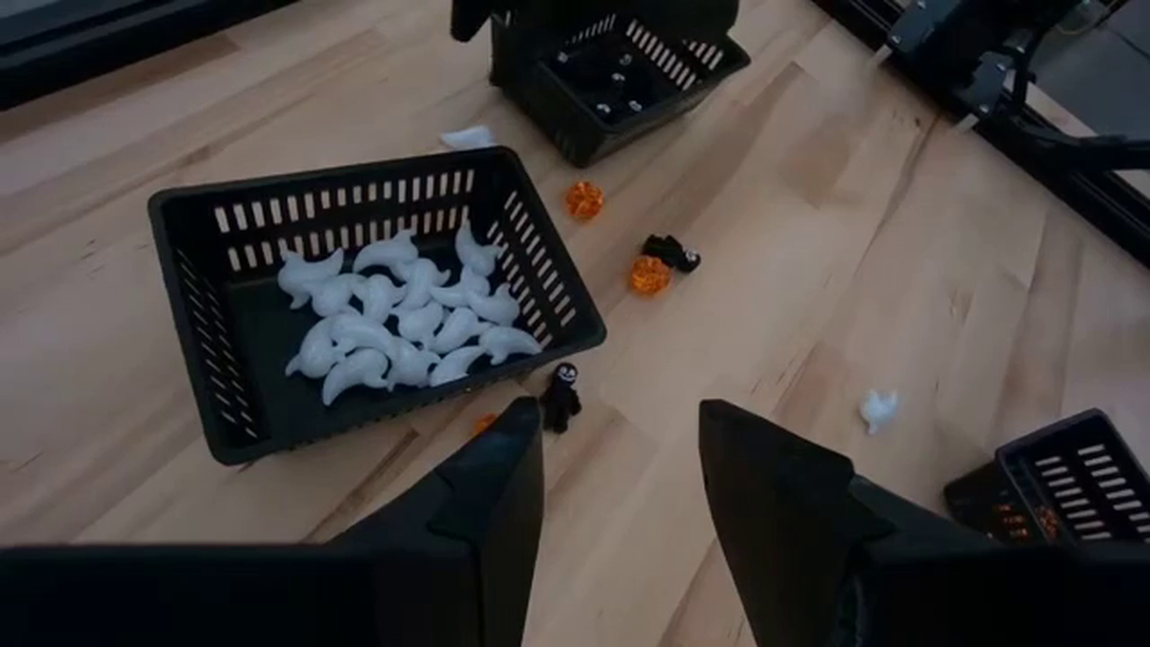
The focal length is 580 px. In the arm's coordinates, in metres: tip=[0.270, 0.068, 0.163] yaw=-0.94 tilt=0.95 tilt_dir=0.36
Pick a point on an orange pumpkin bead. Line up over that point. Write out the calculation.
Orange pumpkin bead: pixel (649, 270)
Where the gripper would land: (464, 573)
Gap right in the image ≈ 0.089 m
Gap up in the image ≈ 0.171 m
Image right, in the arm's axes = (cos(yaw), sin(yaw)) = (cos(-0.94), sin(-0.94)) = (0.590, -0.808)
Image up, in the arm's axes = (-sin(yaw), cos(yaw)) = (0.808, 0.590)
Move = gap right · image right + gap up · image up = 0.089 · (0.590, -0.808) + 0.171 · (0.808, 0.590) = (0.191, 0.029) m
Target = tip + move = (0.270, 0.068) + (0.191, 0.029) = (0.461, 0.097) m
Length of the move = √(0.191² + 0.029²) = 0.193 m
Lined up before moving (within 0.02 m)? 0.193 ≥ 0.02, so no
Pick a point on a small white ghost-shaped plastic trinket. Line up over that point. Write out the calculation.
Small white ghost-shaped plastic trinket: pixel (300, 272)
Where the gripper would land: (464, 573)
Gap right in the image ≈ -0.092 m
Gap up in the image ≈ 0.120 m
Image right, in the arm's axes = (cos(yaw), sin(yaw)) = (cos(-0.94), sin(-0.94)) = (0.590, -0.808)
Image up, in the arm's axes = (-sin(yaw), cos(yaw)) = (0.808, 0.590)
Move = gap right · image right + gap up · image up = -0.092 · (0.590, -0.808) + 0.120 · (0.808, 0.590) = (0.043, 0.145) m
Target = tip + move = (0.270, 0.068) + (0.043, 0.145) = (0.313, 0.213) m
Length of the move = √(0.043² + 0.145²) = 0.151 m
Lined up before moving (within 0.02 m)? 0.151 ≥ 0.02, so no
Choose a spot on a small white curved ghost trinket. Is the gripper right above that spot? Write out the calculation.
Small white curved ghost trinket: pixel (505, 340)
Where the gripper would land: (464, 573)
Gap right in the image ≈ 0.005 m
Gap up in the image ≈ 0.102 m
Image right, in the arm's axes = (cos(yaw), sin(yaw)) = (cos(-0.94), sin(-0.94)) = (0.590, -0.808)
Image up, in the arm's axes = (-sin(yaw), cos(yaw)) = (0.808, 0.590)
Move = gap right · image right + gap up · image up = 0.005 · (0.590, -0.808) + 0.102 · (0.808, 0.590) = (0.085, 0.056) m
Target = tip + move = (0.270, 0.068) + (0.085, 0.056) = (0.355, 0.124) m
Length of the move = √(0.085² + 0.056²) = 0.102 m
Lined up (within 0.02 m)? 0.102 ≥ 0.02, so no
